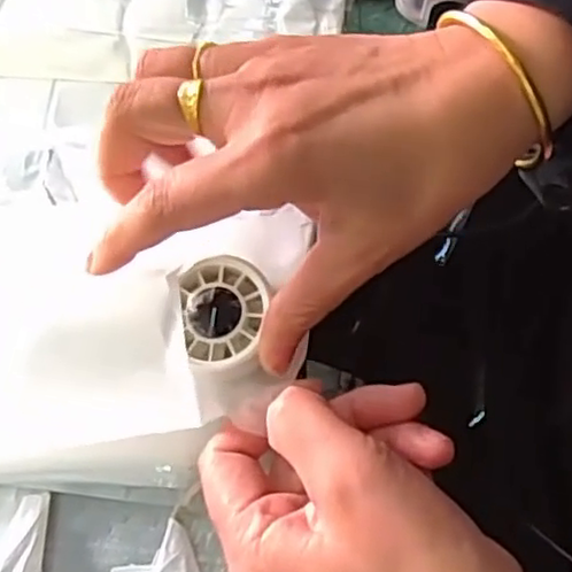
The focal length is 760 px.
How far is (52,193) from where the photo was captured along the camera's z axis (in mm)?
361

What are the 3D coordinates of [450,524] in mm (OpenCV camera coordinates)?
(52, 73, 244)

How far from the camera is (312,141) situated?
238 mm

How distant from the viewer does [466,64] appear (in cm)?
24.5

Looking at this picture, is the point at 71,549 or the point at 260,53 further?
the point at 71,549

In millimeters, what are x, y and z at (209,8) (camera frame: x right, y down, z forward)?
(-39, -143, 379)

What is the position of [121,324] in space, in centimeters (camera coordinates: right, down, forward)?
(-6.3, 1.4, 30.6)

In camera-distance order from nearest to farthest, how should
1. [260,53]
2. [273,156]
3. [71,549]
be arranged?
[273,156], [260,53], [71,549]

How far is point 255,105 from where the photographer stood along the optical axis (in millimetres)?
250

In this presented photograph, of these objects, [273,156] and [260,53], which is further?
[260,53]

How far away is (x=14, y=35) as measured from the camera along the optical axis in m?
0.385

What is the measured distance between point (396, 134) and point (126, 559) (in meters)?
0.201

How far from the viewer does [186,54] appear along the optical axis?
0.270m

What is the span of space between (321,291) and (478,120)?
3.32 inches

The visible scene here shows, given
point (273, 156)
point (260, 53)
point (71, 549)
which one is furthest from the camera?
point (71, 549)

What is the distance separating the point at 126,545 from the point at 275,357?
0.098m

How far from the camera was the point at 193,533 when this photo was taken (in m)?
0.322

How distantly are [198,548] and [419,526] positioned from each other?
113mm

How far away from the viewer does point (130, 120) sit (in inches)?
10.34

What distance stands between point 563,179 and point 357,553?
0.522ft

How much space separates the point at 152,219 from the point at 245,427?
8.9cm

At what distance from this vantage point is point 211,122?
0.258 metres
